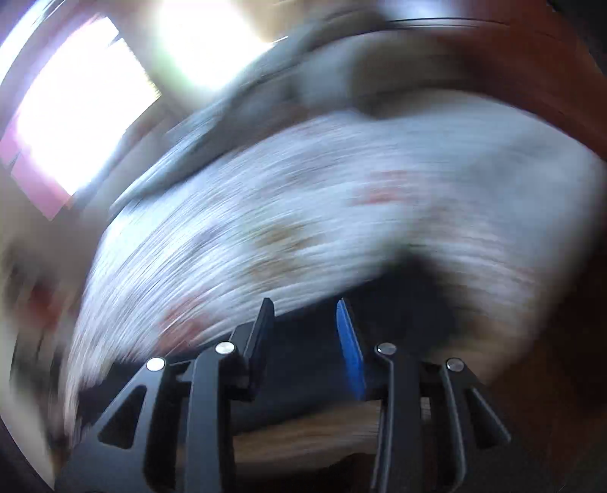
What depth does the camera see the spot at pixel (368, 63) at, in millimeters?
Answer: 429 millimetres
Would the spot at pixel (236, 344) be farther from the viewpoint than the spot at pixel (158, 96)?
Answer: no
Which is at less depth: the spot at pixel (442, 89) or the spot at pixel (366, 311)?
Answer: the spot at pixel (366, 311)
